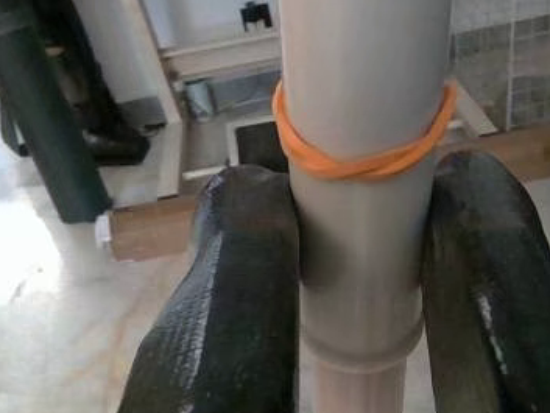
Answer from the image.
**Question:** how far away is the spot at pixel x=56, y=226 from the camera in this shot
Answer in centimetres. Roughly is fine.
**Answer:** 149

**Question:** distance from camera to the spot at pixel x=524, y=200? Answer in centimetres. Roughly is fine.
**Answer:** 12

**Question:** does the spot at pixel x=22, y=270 exceed 57 cm in distance from the camera
(yes/no)
**Answer:** Yes

**Question:** How big is the depth gap between the spot at pixel x=72, y=304 and the spot at pixel x=343, y=53? Answer in centimetres. Roughly is fine.
**Answer:** 121

**Question:** Check whether the spot at pixel x=310, y=251 lies at a greater depth than the spot at pixel x=379, y=2. (yes/no)
**Answer:** Yes

